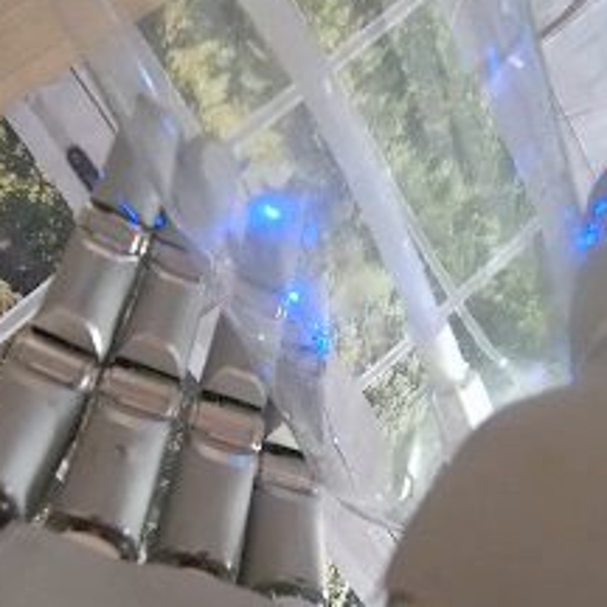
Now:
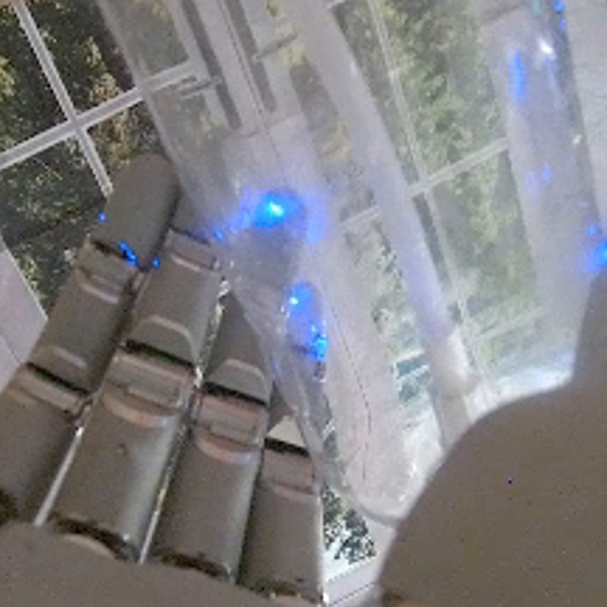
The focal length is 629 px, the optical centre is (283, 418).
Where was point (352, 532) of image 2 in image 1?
out of view
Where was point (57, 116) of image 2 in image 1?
out of view
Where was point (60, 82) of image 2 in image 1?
out of view
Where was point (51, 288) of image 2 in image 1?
out of view
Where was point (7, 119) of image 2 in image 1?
out of view
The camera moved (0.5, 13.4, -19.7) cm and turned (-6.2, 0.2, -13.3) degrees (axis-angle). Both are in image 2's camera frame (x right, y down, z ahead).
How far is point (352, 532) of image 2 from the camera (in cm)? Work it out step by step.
In image 1: out of view, so can't triangulate
Estimated depth ≈ 83.5 cm
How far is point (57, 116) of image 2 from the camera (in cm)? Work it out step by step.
In image 1: out of view, so can't triangulate
Estimated depth ≈ 60.9 cm
